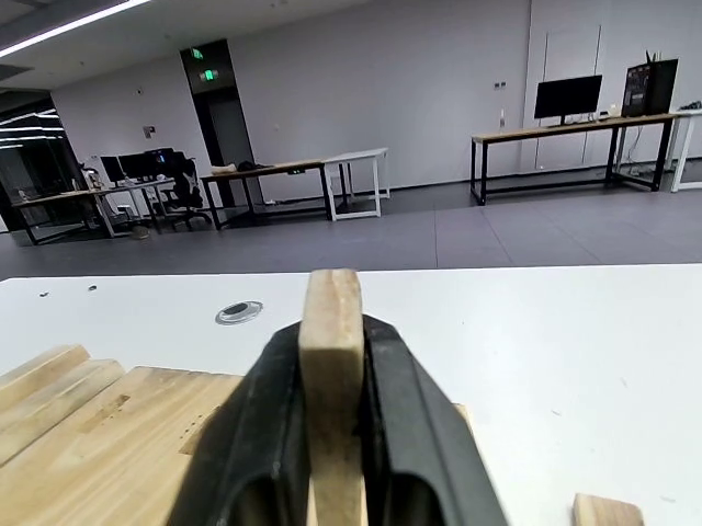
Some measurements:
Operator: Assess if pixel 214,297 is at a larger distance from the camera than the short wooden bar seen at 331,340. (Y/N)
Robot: Y
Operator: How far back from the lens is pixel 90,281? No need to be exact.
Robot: about 52 centimeters
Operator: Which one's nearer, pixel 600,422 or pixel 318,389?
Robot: pixel 318,389
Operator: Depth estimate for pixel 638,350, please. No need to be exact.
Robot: about 21 centimeters
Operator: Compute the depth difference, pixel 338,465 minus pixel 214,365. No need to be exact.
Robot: about -20 centimeters
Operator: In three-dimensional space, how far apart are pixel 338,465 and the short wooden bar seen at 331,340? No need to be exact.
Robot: about 3 centimeters
